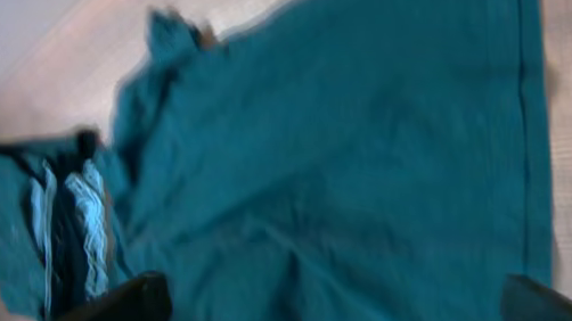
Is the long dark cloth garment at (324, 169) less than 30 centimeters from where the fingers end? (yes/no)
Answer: yes
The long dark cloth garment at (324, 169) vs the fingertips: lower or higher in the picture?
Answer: higher
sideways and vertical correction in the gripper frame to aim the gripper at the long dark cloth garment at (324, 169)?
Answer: 1.1 centimeters left, 7.3 centimeters down
